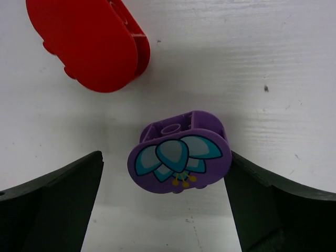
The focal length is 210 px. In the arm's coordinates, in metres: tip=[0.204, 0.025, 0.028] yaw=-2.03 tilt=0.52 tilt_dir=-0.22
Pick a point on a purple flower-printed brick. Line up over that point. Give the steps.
Purple flower-printed brick: at (178, 162)
Spot straight below the gripper: (161, 154)
Error right in the picture ≈ 0.014 m
Error up in the picture ≈ 0.008 m (as if seen from straight overhead; perspective puts the point's pixel below the landing spot)
Picture right, in the arm's axes = (cos(yaw), sin(yaw)) = (cos(-2.03), sin(-2.03)) = (-0.443, -0.896)
Picture up, in the arm's axes = (-sin(yaw), cos(yaw)) = (0.896, -0.443)
Move = error right · picture right + error up · picture up = 0.014 · (-0.443, -0.896) + 0.008 · (0.896, -0.443) = (0.001, -0.016) m
Goal = tip + move = (0.204, 0.025) + (0.001, -0.016) = (0.205, 0.009) m
Length of the move = √(0.001² + (-0.016)²) = 0.016 m
Already lined up (within 0.02 m)? 0.016 < 0.02, so yes
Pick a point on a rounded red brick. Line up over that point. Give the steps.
Rounded red brick: at (90, 44)
Spot straight below the gripper: (161, 154)
Error right in the picture ≈ -0.029 m
Error up in the picture ≈ 0.074 m
Picture right, in the arm's axes = (cos(yaw), sin(yaw)) = (cos(-2.03), sin(-2.03)) = (-0.443, -0.896)
Picture up, in the arm's axes = (-sin(yaw), cos(yaw)) = (0.896, -0.443)
Move = error right · picture right + error up · picture up = -0.029 · (-0.443, -0.896) + 0.074 · (0.896, -0.443) = (0.079, -0.007) m
Goal = tip + move = (0.204, 0.025) + (0.079, -0.007) = (0.283, 0.018) m
Length of the move = √(0.079² + (-0.007)²) = 0.079 m
Already lined up (within 0.02 m)? 0.079 ≥ 0.02, so no
